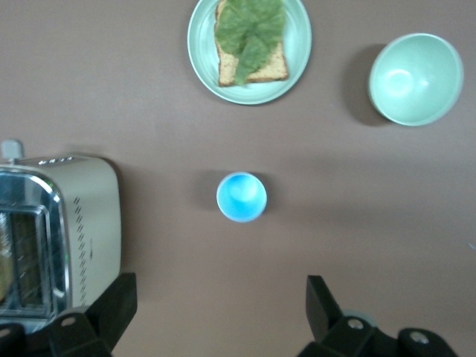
For the fingers to point straight at the paler blue cup at [242, 197], how much horizontal and vertical travel is needed?
13 mm to the right / 2 mm up.
How far must I push the gripper forward so the fingertips line up with the paler blue cup at [242, 197]?
362 mm.
